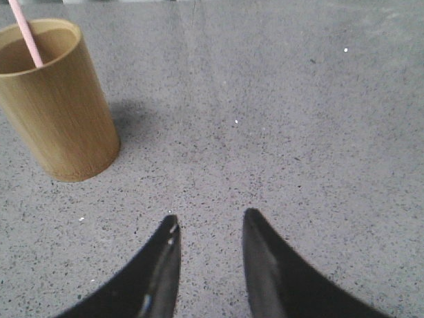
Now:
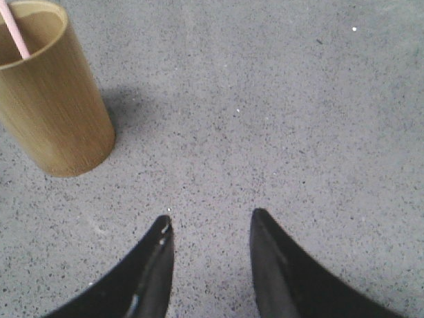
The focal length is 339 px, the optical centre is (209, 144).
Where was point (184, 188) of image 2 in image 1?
[184, 191]
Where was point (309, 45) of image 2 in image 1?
[303, 64]
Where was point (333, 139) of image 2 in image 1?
[326, 148]
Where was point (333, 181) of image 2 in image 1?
[328, 185]
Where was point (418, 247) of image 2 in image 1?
[411, 245]
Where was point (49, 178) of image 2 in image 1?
[55, 182]
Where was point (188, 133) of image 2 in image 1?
[188, 141]
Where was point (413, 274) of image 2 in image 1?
[407, 271]
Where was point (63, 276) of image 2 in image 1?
[66, 273]
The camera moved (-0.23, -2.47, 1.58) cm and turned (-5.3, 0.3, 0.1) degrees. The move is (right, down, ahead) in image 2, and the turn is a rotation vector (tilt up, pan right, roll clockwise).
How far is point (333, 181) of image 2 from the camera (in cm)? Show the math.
Same point in image 1: (328, 185)
Lens distortion: small
Without the rotation = (328, 185) rotated by (5.3, -0.3, -0.1) degrees = (325, 153)
Disparity in y = 153 - 181 = -28 px
Pixels from centre = 153 - 144 = 9 px
Depth = (focal length * move down - pixels from centre * move ahead) / disparity = (339 * (-2.47) - 9 * 1.58) / (-28) = (-837.33 - 14.22) / (-28) = -851.55 / (-28) = 30.4 cm
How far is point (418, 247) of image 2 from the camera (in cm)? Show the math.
Same point in image 1: (411, 245)
Lens distortion: small
Without the rotation = (411, 245) rotated by (5.3, -0.3, -0.1) degrees = (404, 211)
Disparity in y = 211 - 247 = -36 px
Pixels from centre = 211 - 144 = 67 px
Depth = (focal length * move down - pixels from centre * move ahead) / disparity = (339 * (-2.47) - 67 * 1.58) / (-36) = (-837.33 - 105.86) / (-36) = -943.19 / (-36) = 26.2 cm
